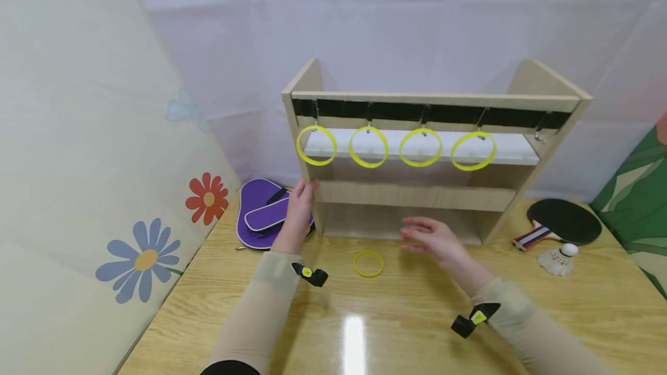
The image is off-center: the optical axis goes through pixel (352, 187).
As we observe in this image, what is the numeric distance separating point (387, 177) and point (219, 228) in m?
0.48

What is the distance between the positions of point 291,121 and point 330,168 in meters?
0.34

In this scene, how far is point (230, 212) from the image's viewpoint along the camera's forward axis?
698 mm

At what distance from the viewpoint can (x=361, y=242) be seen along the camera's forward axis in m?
0.62

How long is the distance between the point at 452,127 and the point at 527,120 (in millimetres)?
100

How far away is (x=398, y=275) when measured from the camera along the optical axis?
55.5cm

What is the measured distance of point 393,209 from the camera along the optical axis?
664 mm

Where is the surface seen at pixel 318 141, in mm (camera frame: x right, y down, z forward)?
(-60, -90, 446)

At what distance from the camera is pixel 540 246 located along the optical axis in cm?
58.9

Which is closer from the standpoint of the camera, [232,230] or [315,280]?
[315,280]

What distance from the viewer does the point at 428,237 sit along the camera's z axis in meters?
0.45

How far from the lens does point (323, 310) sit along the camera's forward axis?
1.636 ft

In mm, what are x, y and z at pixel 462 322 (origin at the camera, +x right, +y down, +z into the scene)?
(169, 228, 390)

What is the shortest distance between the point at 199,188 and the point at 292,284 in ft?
1.24

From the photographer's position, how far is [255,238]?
2.009 feet

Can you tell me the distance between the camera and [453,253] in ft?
1.37

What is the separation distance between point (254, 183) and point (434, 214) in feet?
1.74

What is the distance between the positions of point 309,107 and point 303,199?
0.19m

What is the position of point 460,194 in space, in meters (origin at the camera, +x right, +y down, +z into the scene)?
(0.207, 0.014, 0.491)
